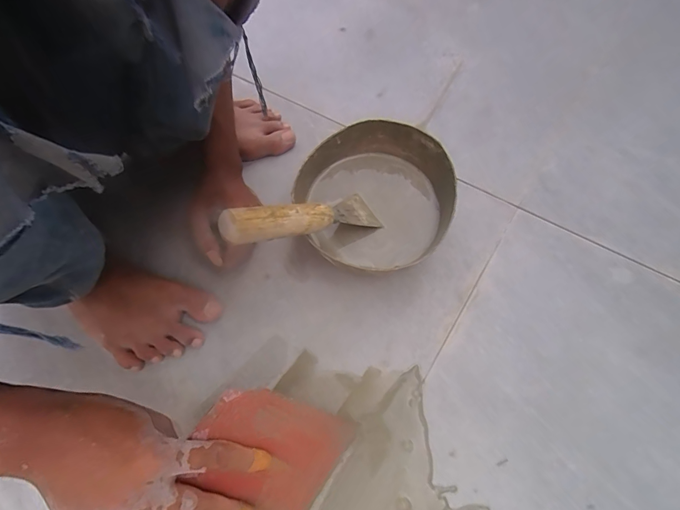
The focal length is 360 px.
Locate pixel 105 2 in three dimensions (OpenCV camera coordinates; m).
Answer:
(-0.129, -0.139, 0.197)

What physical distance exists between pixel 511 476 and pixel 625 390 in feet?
0.498

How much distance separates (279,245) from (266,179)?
0.347ft

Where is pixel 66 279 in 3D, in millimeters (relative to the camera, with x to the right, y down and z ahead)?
(-253, 22, 332)

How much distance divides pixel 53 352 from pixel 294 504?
1.101 feet

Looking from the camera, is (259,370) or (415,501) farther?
(259,370)

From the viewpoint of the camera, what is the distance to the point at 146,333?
15.82 inches

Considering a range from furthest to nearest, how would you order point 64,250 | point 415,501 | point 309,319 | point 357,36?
point 357,36, point 309,319, point 415,501, point 64,250

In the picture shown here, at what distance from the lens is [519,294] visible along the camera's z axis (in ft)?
1.363

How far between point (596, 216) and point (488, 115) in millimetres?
200

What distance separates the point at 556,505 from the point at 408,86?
0.544m

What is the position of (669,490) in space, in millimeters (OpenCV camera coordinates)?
(309, 221, 336)

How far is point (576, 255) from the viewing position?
1.413 feet

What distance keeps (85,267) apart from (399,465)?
0.356 m

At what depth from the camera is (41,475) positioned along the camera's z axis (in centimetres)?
23.3

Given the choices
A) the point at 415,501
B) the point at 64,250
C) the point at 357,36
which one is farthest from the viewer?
the point at 357,36

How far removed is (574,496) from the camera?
33.7 cm

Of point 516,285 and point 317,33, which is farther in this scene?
point 317,33

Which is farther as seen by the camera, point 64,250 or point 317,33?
point 317,33

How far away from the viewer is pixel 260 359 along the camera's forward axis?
403 millimetres

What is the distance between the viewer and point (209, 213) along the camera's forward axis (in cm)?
41.2

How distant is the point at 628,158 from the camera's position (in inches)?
19.50

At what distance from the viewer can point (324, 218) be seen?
1.230 feet
